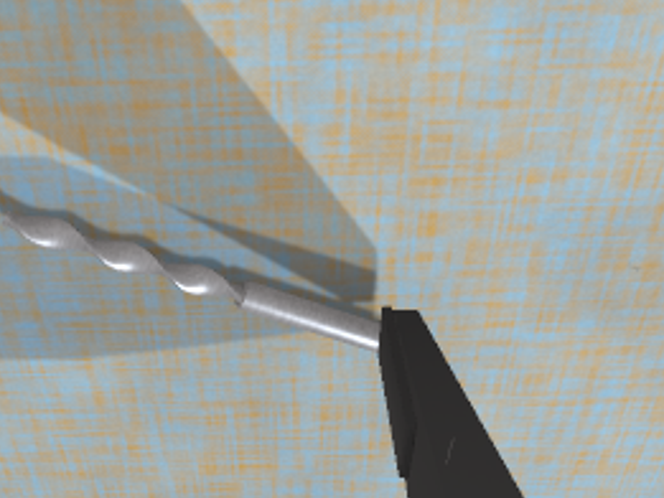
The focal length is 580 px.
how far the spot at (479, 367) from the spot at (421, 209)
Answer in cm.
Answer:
3.8cm.
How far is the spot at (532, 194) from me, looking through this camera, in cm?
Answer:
9.3cm.
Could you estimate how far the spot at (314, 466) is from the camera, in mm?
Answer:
134mm.
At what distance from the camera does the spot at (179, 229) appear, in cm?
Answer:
9.2cm.
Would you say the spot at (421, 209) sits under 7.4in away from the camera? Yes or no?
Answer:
Yes.
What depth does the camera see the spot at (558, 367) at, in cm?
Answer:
12.0cm.
